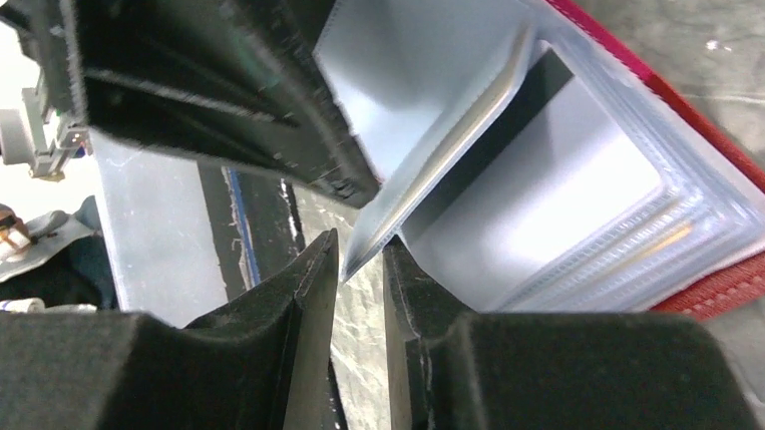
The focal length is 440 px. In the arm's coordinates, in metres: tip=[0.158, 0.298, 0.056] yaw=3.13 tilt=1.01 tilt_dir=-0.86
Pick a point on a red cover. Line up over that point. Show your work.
Red cover: pixel (743, 282)
Spot straight below the gripper: (358, 242)
Error right in the image ≈ 0.097 m
Error up in the image ≈ 0.003 m
Image right, in the arm's axes = (cos(yaw), sin(yaw)) = (cos(3.13), sin(3.13)) = (-1.000, 0.012)
Image up, in the arm's axes = (-sin(yaw), cos(yaw)) = (-0.012, -1.000)
Move = error right × image right + error up × image up = 0.097 × (-1.000, 0.012) + 0.003 × (-0.012, -1.000) = (-0.097, -0.002) m
Goal = tip + move = (0.158, 0.298) + (-0.097, -0.002) = (0.061, 0.296) m
Length of the move = √((-0.097)² + (-0.002)²) = 0.097 m
Lined up before the move (within 0.02 m)? 0.097 ≥ 0.02, so no
